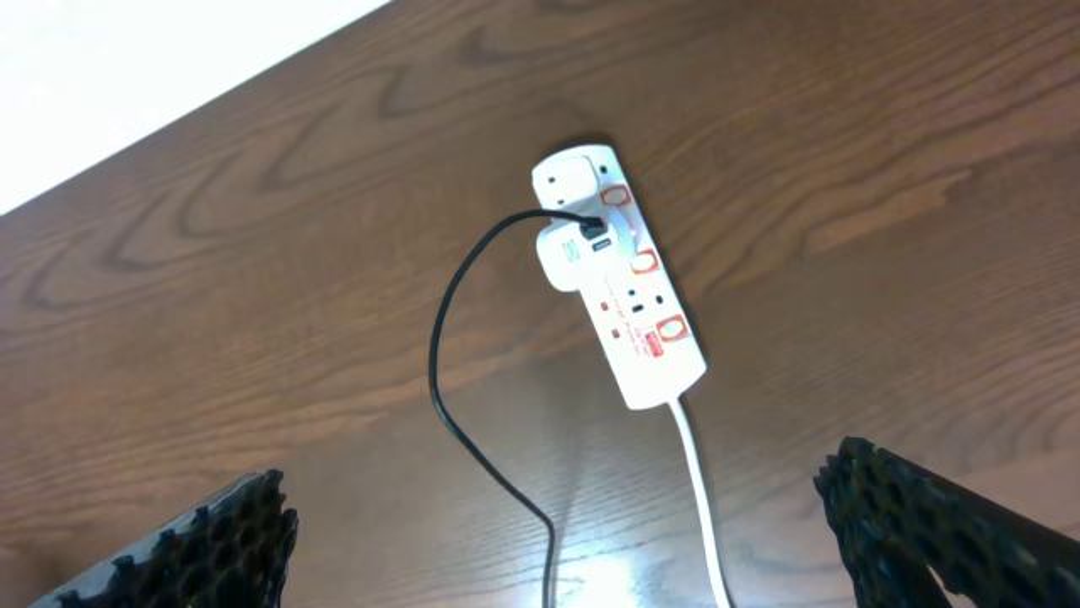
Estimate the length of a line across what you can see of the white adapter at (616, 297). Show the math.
Actual span ≈ 20.7 cm
Edge pixels: (554, 154), (663, 403)
Span in pixels = √((663 - 554)² + (403 - 154)²) = 272 px
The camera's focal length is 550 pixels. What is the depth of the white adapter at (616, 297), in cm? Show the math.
Distance = focal length × actual span / span in pixels = 550 × 20.7 / 272 = 41.9 cm
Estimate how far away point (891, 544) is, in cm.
7.2
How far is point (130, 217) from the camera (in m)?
0.55
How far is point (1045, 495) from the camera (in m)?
0.37
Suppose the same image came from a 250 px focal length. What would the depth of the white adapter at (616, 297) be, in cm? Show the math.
Distance = focal length × actual span / span in pixels = 250 × 20.7 / 272 = 19.0 cm
